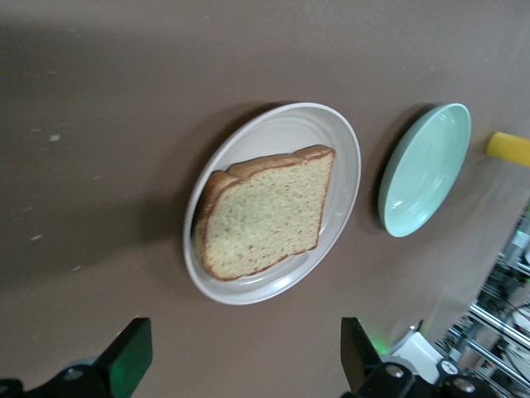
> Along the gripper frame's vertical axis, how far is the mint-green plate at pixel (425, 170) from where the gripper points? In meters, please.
0.082 m up
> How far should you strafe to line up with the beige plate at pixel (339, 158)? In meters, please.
0.084 m right
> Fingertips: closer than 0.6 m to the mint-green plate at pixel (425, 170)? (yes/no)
Yes
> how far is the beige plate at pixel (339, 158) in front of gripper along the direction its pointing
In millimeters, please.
Around 173 mm
